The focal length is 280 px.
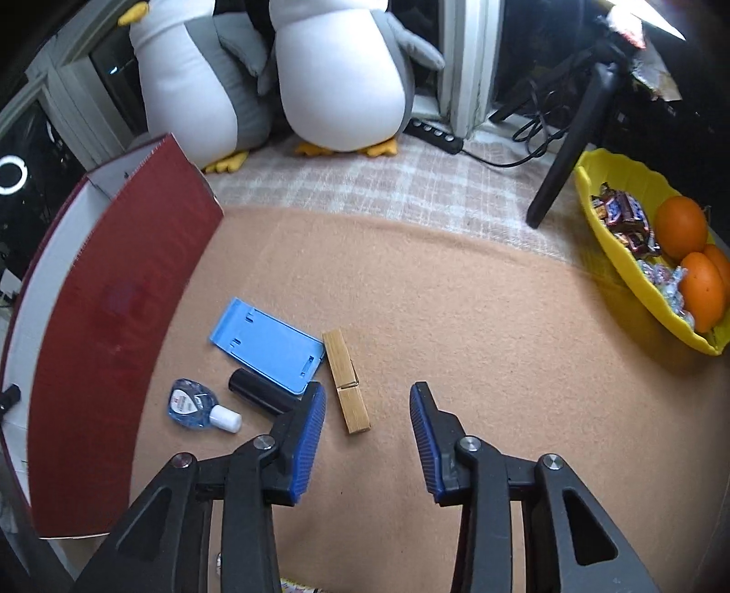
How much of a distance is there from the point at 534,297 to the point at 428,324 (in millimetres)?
81

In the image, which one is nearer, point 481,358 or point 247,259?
point 481,358

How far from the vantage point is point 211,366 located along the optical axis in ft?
0.562

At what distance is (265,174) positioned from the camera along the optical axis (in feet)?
0.820

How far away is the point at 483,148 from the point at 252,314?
0.889ft

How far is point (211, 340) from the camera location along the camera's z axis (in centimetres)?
17.1

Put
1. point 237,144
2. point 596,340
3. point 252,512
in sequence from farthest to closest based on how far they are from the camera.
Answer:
point 237,144
point 596,340
point 252,512

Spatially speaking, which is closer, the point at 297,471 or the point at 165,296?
the point at 297,471

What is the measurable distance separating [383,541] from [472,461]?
0.336ft

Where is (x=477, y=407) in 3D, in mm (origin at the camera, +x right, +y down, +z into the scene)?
(64, 52, 147)

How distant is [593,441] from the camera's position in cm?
12.6

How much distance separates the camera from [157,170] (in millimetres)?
136

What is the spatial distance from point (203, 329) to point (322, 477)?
5.24 inches

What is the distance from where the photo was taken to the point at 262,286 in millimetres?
192

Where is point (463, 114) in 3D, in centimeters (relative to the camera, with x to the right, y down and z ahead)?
(10.1, -21.0, 22.4)

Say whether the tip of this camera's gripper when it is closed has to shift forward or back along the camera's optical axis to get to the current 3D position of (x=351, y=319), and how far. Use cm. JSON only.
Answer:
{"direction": "forward", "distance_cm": 4.7}

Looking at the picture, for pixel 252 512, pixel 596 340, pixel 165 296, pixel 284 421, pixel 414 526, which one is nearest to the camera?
pixel 252 512

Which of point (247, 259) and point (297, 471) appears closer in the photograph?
point (297, 471)

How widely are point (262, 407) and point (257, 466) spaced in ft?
0.293

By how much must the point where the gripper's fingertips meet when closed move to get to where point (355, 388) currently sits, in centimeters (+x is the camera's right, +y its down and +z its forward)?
(-0.7, 0.2, 1.8)

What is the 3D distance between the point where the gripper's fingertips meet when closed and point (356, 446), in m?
0.040

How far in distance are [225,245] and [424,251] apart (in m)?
0.163

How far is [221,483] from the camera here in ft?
0.201

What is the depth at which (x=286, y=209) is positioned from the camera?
221 mm

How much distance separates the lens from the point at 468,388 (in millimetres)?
152

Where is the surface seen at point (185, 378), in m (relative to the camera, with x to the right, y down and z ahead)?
(-0.130, 0.044, 0.169)

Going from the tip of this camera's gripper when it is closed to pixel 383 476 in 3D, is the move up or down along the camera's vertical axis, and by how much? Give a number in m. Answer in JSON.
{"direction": "down", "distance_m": 0.052}
